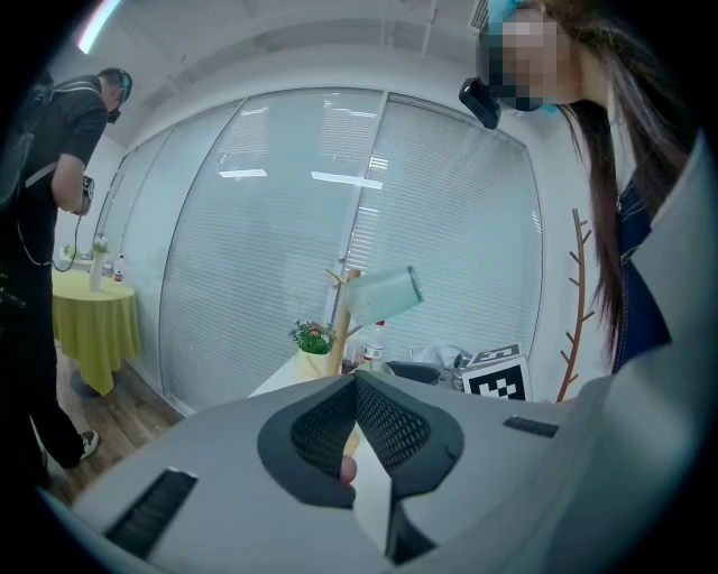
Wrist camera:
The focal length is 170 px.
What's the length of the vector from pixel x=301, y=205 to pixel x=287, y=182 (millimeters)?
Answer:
~162 mm
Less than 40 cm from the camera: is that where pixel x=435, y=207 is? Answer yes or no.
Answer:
no
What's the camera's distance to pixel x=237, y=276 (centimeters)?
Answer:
~68.4 cm
